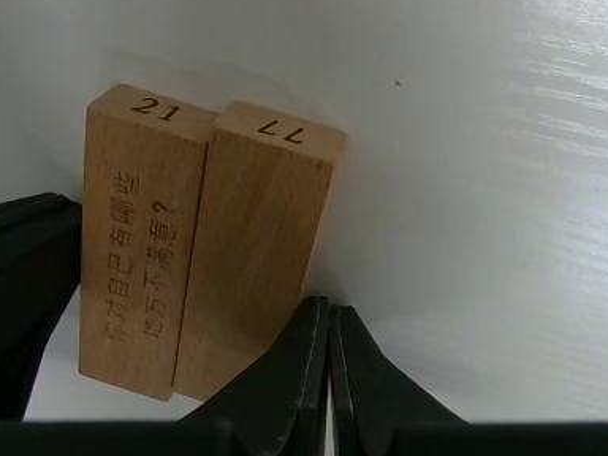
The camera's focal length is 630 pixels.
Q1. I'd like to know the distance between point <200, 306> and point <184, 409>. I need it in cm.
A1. 5

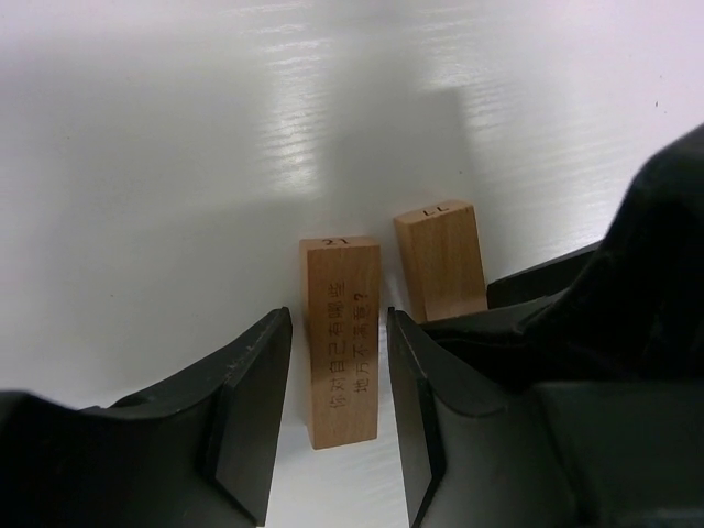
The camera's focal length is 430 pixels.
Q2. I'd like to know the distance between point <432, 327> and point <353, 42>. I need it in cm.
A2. 9

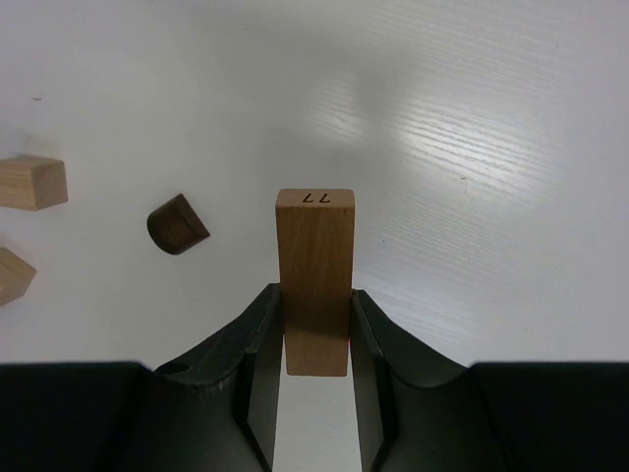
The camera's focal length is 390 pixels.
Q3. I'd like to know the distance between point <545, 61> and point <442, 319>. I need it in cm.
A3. 17

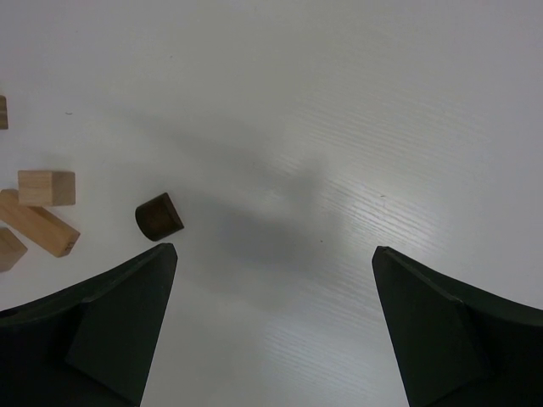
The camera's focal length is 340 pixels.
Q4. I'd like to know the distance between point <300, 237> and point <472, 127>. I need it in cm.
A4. 17

